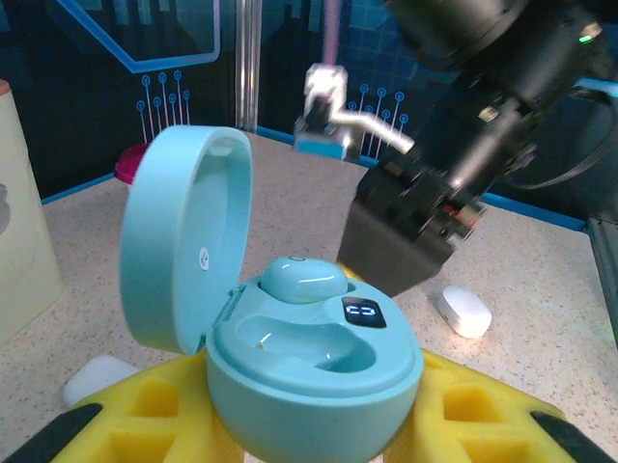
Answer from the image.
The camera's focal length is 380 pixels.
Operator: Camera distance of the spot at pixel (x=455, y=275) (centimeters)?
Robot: ~47.7 cm
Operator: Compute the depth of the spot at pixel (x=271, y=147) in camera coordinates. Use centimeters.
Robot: ~78.0 cm
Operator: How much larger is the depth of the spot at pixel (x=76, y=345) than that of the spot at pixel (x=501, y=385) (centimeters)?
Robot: ~26.3 cm
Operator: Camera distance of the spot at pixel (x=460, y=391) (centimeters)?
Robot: ~6.6 cm
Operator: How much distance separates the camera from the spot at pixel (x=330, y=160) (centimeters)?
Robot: ~75.2 cm
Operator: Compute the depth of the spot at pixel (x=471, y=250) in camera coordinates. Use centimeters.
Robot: ~52.9 cm
